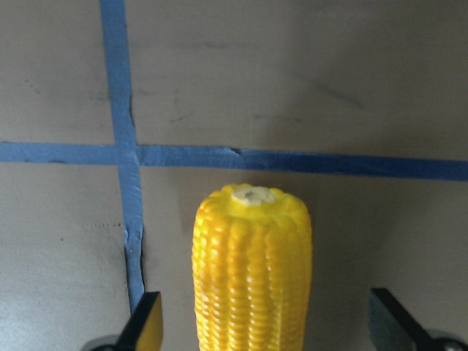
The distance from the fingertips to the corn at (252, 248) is 1.8 in.
